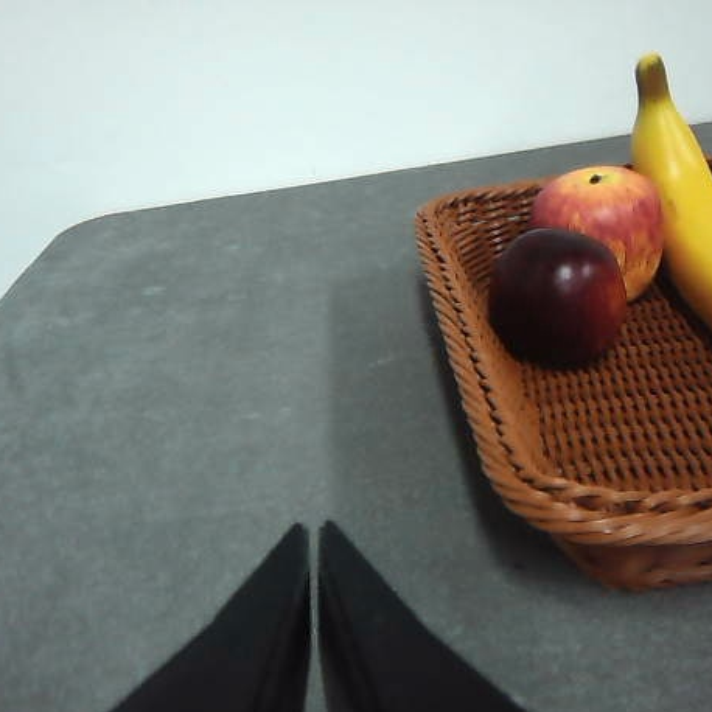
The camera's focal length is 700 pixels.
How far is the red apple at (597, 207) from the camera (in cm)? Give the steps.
Real size ≈ 6.8 cm
Edges: (558, 177), (661, 257)
Size in pixels = √((661 − 558)² + (257 − 177)²) = 130 px
Depth = focal length × real size / size in pixels = 700 × 6.8 / 130 = 36.6 cm
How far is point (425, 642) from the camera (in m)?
0.082
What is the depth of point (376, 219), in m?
0.605
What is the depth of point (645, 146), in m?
0.388
